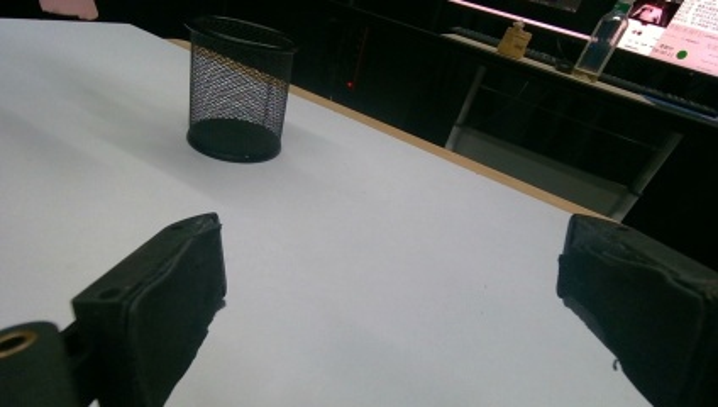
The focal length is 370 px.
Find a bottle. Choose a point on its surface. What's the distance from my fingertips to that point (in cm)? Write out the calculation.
Where the fingertips would meet: at (387, 224), depth ≈ 11.2 cm
Bottle: at (608, 29), depth ≈ 107.1 cm
Forward = object depth - fingertip depth = 107.1 - 11.2 = 95.9 cm
Right of the fingertips ≈ 72.6 cm
Down from the fingertips ≈ -51.5 cm
Distance = sqrt(forward^2 + right^2 + down^2) = sqrt(95.9^2 + 72.6^2 + (-51.5)^2) = 130.8 cm
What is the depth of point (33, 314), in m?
0.157
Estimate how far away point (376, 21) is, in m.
1.119
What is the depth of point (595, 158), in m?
1.513
